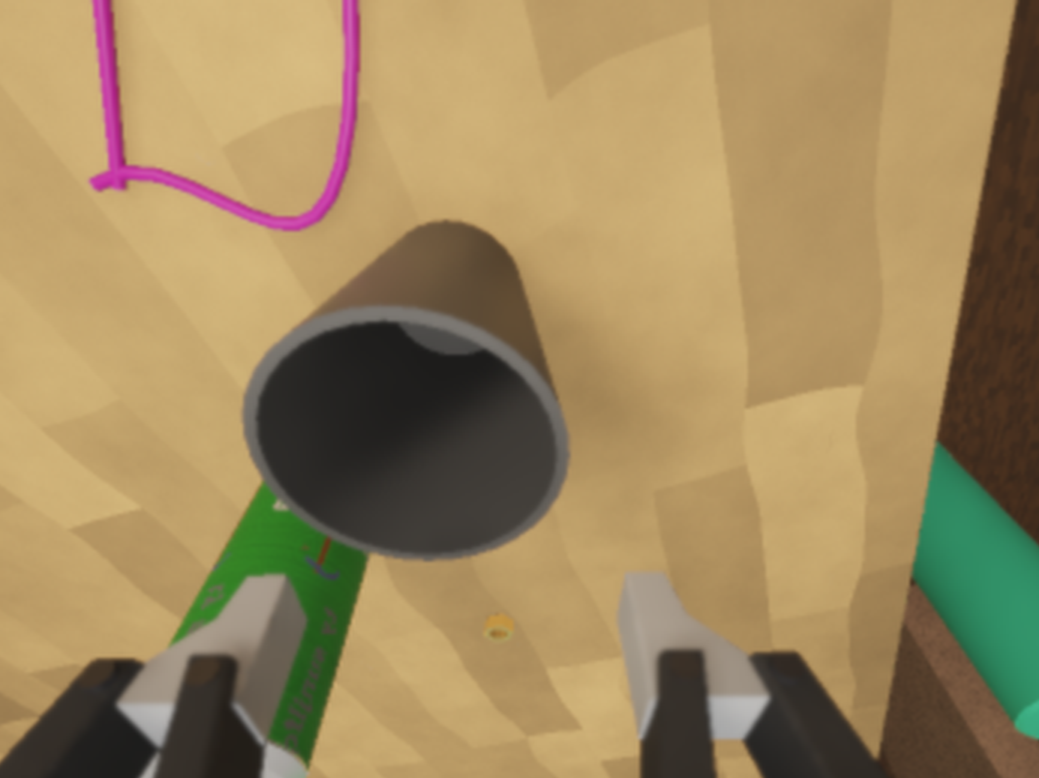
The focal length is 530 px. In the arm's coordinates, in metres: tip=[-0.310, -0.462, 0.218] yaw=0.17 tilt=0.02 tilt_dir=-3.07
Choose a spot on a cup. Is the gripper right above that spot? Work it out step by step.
Cup: pixel (415, 404)
Where the gripper would land: (492, 307)
Error right in the image ≈ -0.026 m
Error up in the image ≈ -0.022 m
Image right, in the arm's axes = (cos(yaw), sin(yaw)) = (cos(0.17), sin(0.17)) = (0.986, 0.169)
Image up, in the arm's axes = (-sin(yaw), cos(yaw)) = (-0.169, 0.986)
Move = error right · image right + error up · image up = -0.026 · (0.986, 0.169) + (-0.022) · (-0.169, 0.986) = (-0.022, -0.026) m
Goal = tip + move = (-0.310, -0.462) + (-0.022, -0.026) = (-0.332, -0.488) m
Length of the move = √((-0.022)² + (-0.026)²) = 0.034 m
Lined up (within 0.02 m)? 0.034 ≥ 0.02, so no
